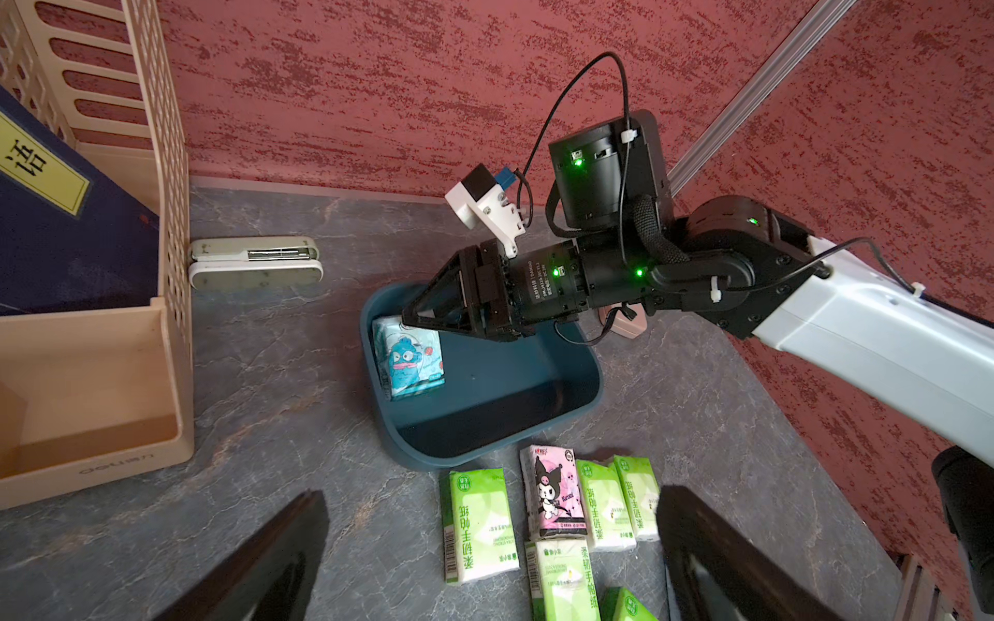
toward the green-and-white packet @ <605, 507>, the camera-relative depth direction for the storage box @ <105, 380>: farther
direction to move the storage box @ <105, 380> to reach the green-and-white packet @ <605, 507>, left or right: right
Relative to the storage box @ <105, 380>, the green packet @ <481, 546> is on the right in the image.
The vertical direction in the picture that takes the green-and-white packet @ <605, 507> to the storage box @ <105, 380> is up.
